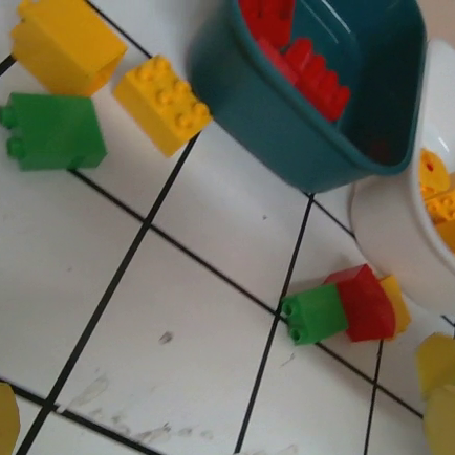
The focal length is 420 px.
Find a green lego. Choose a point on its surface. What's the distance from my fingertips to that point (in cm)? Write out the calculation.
Where the fingertips would meet: pixel (221, 405), depth ≈ 9.4 cm
Green lego: pixel (55, 130), depth ≈ 19.0 cm
Ahead = object depth - fingertip depth = 19.0 - 9.4 = 9.6 cm
Right of the fingertips ≈ -7.5 cm
Down from the fingertips ≈ -9.1 cm
Distance = √(ahead² + right² + down²) = √(9.6² + (-7.5)² + (-9.1)²) = 15.2 cm
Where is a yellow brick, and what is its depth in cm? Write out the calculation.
Position in the image: (157, 99)
Edge pixels: (134, 69), (191, 136)
Size in the image = √((191 - 134)² + (136 - 69)²) = 88 px
Physical size ≈ 4.6 cm
Depth = focal length × physical size / size in the image = 420 × 4.6 / 88 = 22.0 cm
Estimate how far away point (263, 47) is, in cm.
27.8
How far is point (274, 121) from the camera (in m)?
0.243
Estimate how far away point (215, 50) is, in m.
0.235
